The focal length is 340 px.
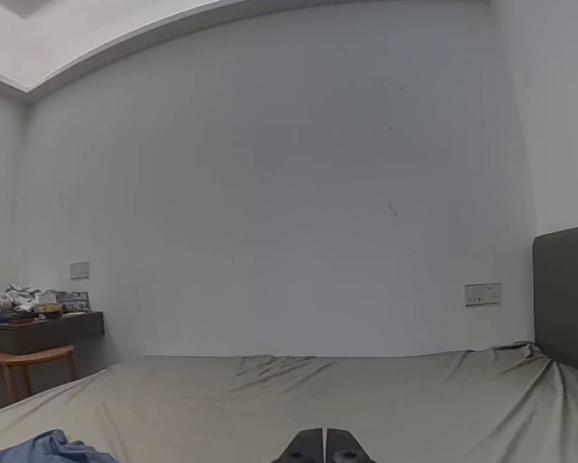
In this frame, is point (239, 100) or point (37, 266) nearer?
point (239, 100)

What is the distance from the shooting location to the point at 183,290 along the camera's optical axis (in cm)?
167.6

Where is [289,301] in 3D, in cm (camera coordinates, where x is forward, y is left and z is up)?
(154.3, 0.1, -31.8)

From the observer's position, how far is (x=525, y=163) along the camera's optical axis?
1.35 m

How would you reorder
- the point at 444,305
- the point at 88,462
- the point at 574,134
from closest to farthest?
the point at 88,462, the point at 574,134, the point at 444,305

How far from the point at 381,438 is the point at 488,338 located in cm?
93.6

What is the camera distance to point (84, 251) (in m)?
1.87

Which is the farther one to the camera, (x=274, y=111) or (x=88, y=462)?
(x=274, y=111)

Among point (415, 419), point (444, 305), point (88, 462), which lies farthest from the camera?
point (444, 305)

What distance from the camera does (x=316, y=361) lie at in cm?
139.7

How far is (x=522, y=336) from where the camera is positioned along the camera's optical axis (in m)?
1.27

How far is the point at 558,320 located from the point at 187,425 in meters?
1.36

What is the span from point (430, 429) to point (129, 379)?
117.4 centimetres

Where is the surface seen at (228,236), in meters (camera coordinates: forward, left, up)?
(1.645, 0.290, -0.022)

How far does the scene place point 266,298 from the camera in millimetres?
1568

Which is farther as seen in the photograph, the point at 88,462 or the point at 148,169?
the point at 148,169

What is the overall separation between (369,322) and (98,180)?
68.13 inches

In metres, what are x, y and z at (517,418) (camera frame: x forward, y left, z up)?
(0.625, -0.559, -0.447)

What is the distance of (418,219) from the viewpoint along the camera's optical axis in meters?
1.45

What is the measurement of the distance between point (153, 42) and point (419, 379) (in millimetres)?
2320

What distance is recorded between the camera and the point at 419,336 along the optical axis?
4.551 ft

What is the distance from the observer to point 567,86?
93.5cm

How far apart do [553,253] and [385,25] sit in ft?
4.57
